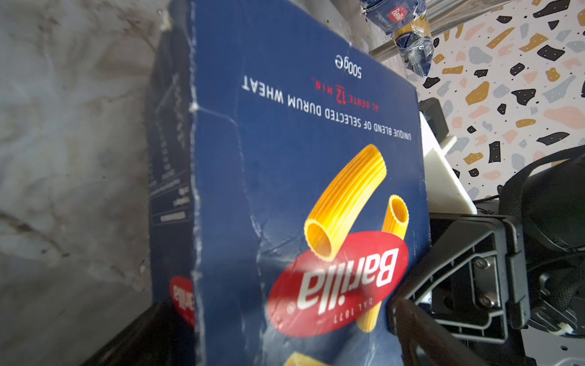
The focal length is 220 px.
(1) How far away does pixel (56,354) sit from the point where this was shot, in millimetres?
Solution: I'd say 75 millimetres.
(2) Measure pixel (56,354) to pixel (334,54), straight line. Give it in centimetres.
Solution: They're about 15.1 centimetres apart.
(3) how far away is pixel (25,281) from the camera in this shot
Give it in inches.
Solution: I'd estimate 2.8 inches.
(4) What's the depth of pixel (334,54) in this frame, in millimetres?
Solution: It's roughly 98 millimetres from the lens.
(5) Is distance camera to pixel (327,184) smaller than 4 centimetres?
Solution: No
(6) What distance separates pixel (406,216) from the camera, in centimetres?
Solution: Close to 12.7 centimetres.
